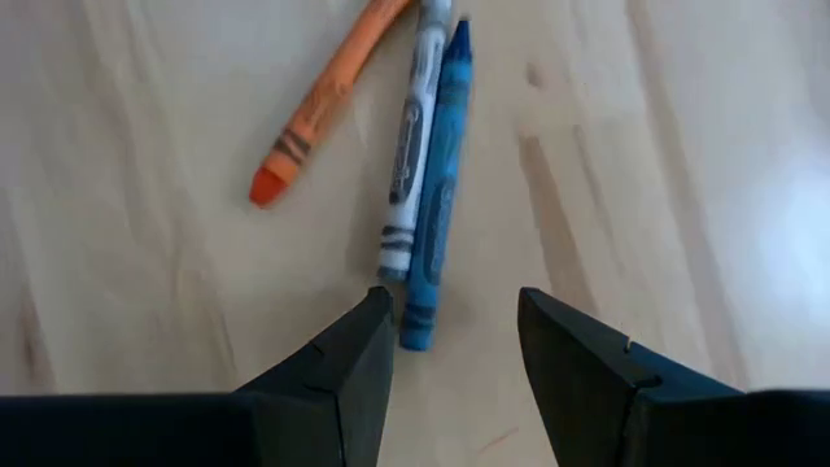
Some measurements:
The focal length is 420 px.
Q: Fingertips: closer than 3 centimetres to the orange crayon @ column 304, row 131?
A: No
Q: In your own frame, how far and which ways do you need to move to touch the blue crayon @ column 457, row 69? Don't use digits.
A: Zero centimetres left, six centimetres up, two centimetres forward
